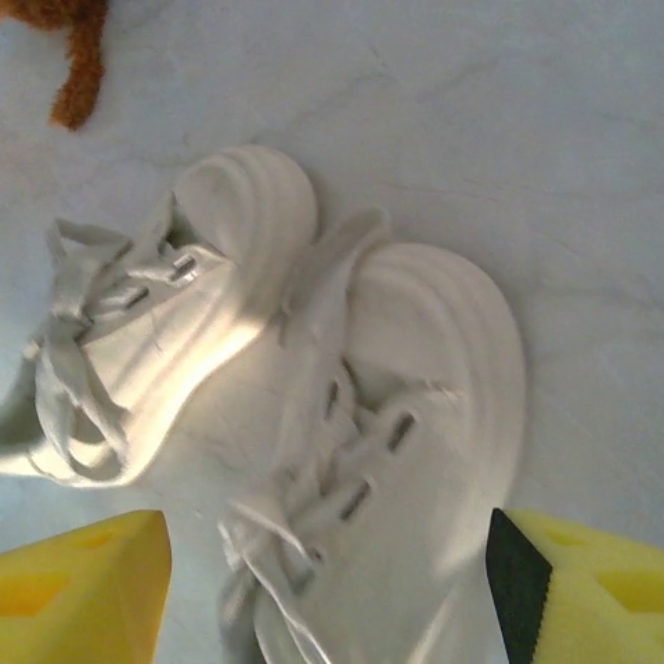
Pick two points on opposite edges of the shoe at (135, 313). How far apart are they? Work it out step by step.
True size ≈ 10.2 cm
Opposite edges: (56, 274), (229, 359)
Size in the image = √((229 - 56)² + (359 - 274)²) = 193 px
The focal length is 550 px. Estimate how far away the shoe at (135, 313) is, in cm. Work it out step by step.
Distance from the camera = focal length × true size / size in the image = 550 × 10.2 / 193 = 29.1 cm
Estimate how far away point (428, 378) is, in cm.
20.5
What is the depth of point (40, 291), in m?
0.45
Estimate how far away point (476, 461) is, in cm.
20.6
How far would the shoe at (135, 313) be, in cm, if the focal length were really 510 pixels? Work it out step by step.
Distance from the camera = focal length × true size / size in the image = 510 × 10.2 / 193 = 27.0 cm
